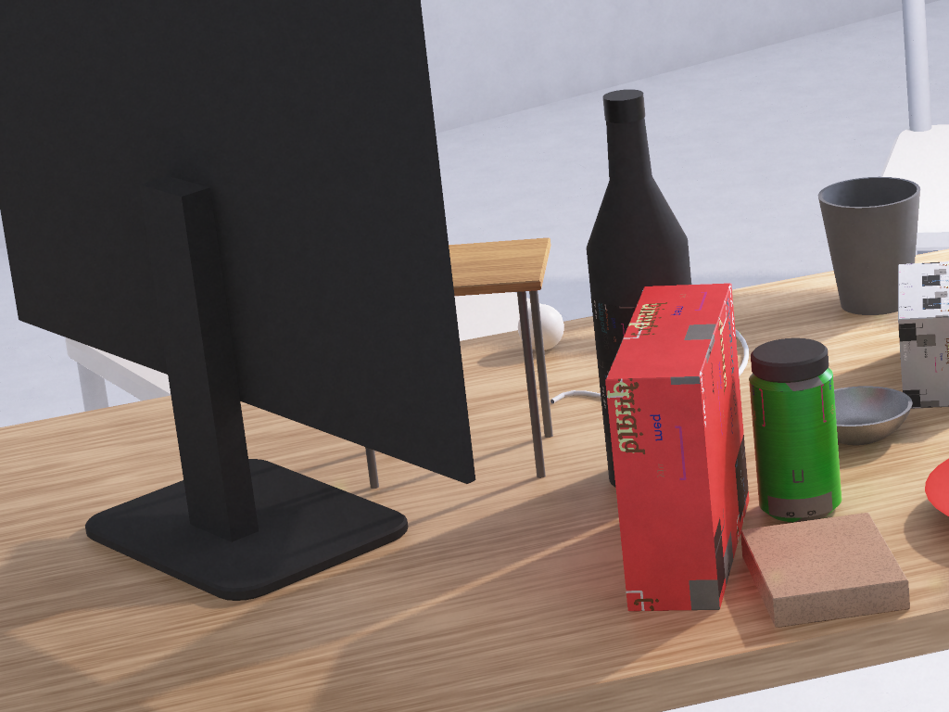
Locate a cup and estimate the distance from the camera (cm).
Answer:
(870, 239), 257.5 cm

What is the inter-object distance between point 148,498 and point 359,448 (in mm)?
183

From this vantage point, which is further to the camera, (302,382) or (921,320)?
(921,320)

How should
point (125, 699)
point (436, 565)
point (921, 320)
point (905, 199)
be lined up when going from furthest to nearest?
point (905, 199) → point (921, 320) → point (436, 565) → point (125, 699)

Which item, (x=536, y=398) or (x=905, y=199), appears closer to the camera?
(x=536, y=398)

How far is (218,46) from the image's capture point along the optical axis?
6.966 ft

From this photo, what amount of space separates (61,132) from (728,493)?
1.954 ft

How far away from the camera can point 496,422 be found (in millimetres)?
2464

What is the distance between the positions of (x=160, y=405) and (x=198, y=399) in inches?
14.00

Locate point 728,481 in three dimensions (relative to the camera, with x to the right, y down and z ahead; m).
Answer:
(0.180, 0.089, 2.147)

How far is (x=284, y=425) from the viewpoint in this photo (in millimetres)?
2510

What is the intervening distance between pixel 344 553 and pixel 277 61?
38.0 centimetres

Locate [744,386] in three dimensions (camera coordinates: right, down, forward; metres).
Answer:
(0.221, 0.025, 2.481)

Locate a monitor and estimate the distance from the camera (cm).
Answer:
(241,254), 218.1 cm

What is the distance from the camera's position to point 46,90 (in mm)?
2331

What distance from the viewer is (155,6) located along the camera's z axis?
7.128 ft

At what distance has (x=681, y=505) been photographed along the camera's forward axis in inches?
81.07

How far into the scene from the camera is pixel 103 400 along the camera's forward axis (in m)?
3.462

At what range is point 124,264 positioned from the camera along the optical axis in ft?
7.602
